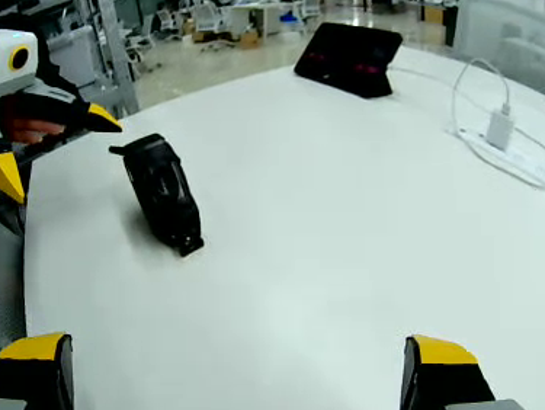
- What's farther from the viewpoint: the spot at (93, 364) or the spot at (0, 266)? Answer in a sentence.
- The spot at (0, 266) sits farther back.
- distance camera the spot at (58, 303)
Give it in cm. Answer in a sentence.
- The depth is 20.9cm.
- Camera-to-spot at (353, 396) range? Give it in cm. Tell me briefly.
- Around 15.5cm.
- Please determine how far apart the spot at (478, 143) and the spot at (0, 266) are. Give it in cm. Tell me briefly.
- approx 60.8cm
- Check whether the distance from the camera to the spot at (478, 143) exceeds 20cm. (yes/no)
- yes
- How far away does the spot at (368, 246) sit from the point where this was shot? Give it in cm. Answer in a sentence.
- That's 24.4cm.
- Let me check the distance from the spot at (481, 233) to the spot at (93, 364). Give it in cm. Tell me briefly.
- roughly 33.8cm
